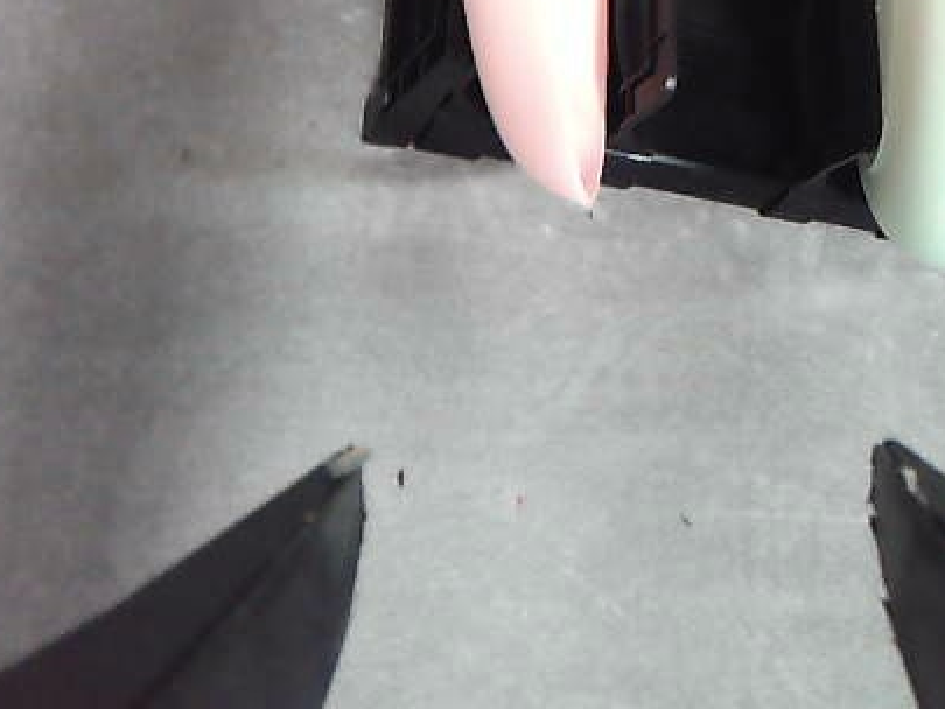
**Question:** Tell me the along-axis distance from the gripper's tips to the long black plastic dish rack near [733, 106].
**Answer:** 33.2 centimetres

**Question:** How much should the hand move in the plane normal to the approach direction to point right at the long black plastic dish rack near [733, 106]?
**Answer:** Right by 4.7 centimetres, then down by 3.8 centimetres

